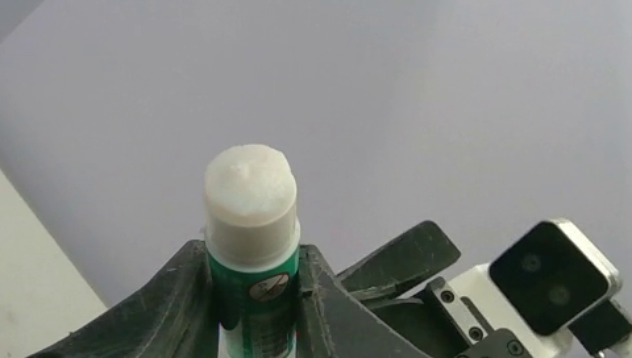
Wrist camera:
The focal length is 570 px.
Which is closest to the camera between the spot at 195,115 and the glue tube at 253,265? That's the glue tube at 253,265.
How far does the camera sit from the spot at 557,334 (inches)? The depth is 10.4 in.
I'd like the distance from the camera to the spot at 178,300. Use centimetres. Close to 9.8 cm.
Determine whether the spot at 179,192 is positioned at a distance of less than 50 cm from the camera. no
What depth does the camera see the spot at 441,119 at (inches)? Estimated at 34.2 in.
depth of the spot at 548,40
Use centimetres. Depth: 85.9 cm.
